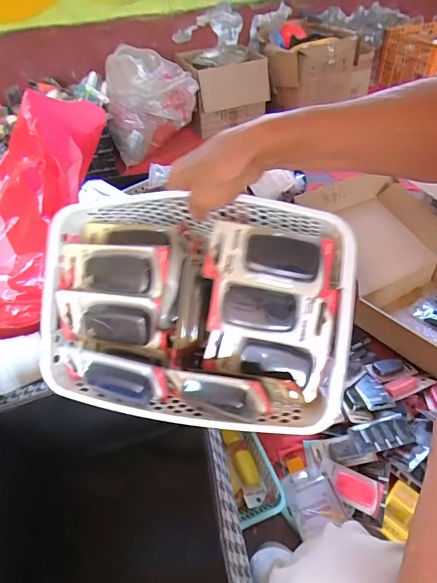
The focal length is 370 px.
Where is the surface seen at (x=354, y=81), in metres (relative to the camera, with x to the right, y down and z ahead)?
(0.715, -1.103, 1.959)

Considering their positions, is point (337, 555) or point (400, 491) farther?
point (400, 491)

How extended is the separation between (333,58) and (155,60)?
76.6 centimetres

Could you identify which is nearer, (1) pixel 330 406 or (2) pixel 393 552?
(2) pixel 393 552

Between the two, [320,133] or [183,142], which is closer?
[320,133]

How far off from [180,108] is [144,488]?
4.796ft

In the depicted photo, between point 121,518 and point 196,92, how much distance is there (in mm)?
1576

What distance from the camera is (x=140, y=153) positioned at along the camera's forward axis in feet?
5.507

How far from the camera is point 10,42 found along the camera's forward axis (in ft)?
5.325

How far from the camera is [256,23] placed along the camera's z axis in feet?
6.055

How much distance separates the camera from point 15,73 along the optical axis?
1.698 metres

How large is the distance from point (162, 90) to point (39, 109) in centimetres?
106.1

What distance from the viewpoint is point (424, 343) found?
31.24 inches

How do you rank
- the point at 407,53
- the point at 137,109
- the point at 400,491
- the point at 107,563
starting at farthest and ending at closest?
the point at 407,53 → the point at 137,109 → the point at 400,491 → the point at 107,563

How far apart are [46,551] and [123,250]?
43.1cm

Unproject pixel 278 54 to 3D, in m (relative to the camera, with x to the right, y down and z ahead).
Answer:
(0.267, -1.051, 1.657)

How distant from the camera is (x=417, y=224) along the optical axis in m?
1.029

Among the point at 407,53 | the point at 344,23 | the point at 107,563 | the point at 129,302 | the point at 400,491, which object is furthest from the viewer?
the point at 407,53

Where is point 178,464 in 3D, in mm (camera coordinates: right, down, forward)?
(-63, 270, 584)

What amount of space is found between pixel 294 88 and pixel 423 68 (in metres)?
0.887

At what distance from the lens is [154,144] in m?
1.660

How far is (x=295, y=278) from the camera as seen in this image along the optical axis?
0.325 meters

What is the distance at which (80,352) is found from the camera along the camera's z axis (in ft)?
1.189
